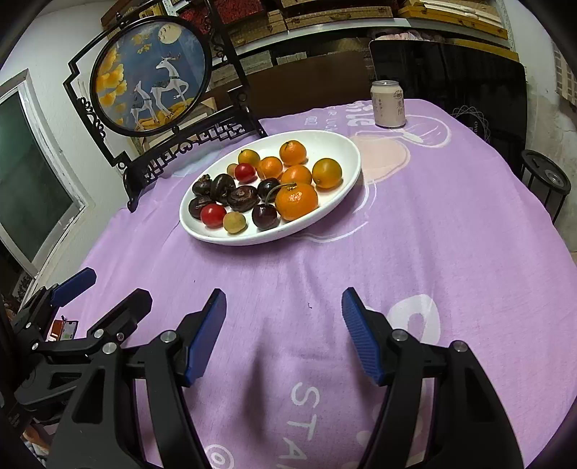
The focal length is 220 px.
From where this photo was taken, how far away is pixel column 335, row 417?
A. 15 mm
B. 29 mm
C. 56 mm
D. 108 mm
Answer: D.
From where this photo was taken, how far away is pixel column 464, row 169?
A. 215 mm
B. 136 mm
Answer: A.
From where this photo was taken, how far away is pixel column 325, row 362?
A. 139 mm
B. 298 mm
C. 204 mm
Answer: A.
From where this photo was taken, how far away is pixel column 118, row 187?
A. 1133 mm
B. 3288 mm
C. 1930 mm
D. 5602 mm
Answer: A.
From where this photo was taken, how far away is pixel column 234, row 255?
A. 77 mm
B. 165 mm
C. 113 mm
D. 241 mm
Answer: D.
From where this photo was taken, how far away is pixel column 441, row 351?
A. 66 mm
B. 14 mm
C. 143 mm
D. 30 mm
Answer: A.
